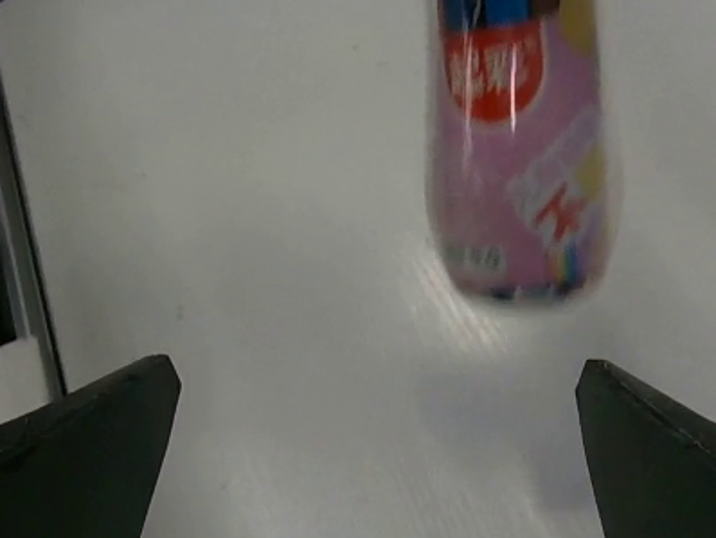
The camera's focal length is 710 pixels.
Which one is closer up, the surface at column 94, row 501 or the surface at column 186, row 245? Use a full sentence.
Of the surface at column 186, row 245 and the surface at column 94, row 501, the one nearer the lens is the surface at column 94, row 501.
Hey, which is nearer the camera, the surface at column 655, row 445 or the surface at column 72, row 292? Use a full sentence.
In the comparison between the surface at column 655, row 445 and the surface at column 72, row 292, the closer to the camera is the surface at column 655, row 445.
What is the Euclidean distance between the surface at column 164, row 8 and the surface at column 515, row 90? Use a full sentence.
The distance separating the surface at column 164, row 8 and the surface at column 515, row 90 is roughly 49.8 cm.
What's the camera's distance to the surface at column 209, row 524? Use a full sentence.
Along the camera's viewing axis, the surface at column 209, row 524 is 38.1 cm out.
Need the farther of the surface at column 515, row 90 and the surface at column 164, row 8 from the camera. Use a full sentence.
Of the surface at column 515, row 90 and the surface at column 164, row 8, the more distant from the viewpoint is the surface at column 164, row 8.
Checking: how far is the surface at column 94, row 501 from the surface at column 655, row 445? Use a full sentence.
The straight-line distance between the surface at column 94, row 501 and the surface at column 655, row 445 is 8.6 cm.
